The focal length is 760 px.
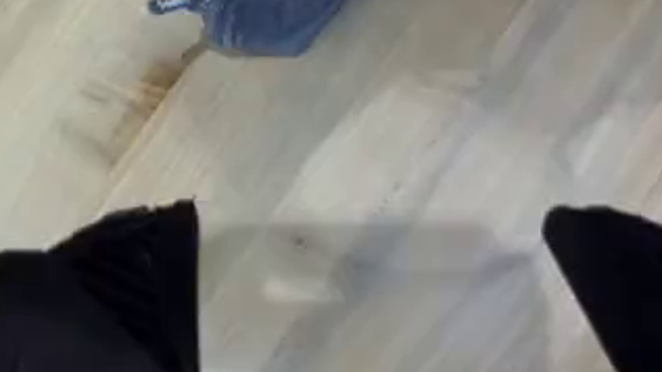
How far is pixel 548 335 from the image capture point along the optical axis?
17.10 inches

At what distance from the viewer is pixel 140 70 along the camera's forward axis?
44.1 cm

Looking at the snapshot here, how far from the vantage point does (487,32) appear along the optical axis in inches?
17.80

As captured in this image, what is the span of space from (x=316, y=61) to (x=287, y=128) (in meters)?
0.043

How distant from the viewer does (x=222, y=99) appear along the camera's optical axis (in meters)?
0.441

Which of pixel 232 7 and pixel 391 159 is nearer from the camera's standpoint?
pixel 232 7

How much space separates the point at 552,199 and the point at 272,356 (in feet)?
0.576

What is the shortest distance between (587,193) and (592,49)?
8.1cm

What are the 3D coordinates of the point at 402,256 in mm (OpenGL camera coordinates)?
(38, -39, -436)

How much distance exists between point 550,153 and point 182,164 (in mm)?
205

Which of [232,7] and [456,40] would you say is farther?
[456,40]

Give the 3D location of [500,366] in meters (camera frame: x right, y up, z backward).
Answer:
(0.088, -0.096, -0.431)

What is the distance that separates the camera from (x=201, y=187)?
17.12 inches

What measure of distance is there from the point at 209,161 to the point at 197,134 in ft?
0.058

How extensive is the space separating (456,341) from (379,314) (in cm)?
4.3

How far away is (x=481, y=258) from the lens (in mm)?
437

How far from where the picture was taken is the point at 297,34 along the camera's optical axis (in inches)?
16.75

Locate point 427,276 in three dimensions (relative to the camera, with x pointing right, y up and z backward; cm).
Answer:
(5.1, -5.0, -43.5)

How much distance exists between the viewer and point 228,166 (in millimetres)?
437

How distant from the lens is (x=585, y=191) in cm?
44.4
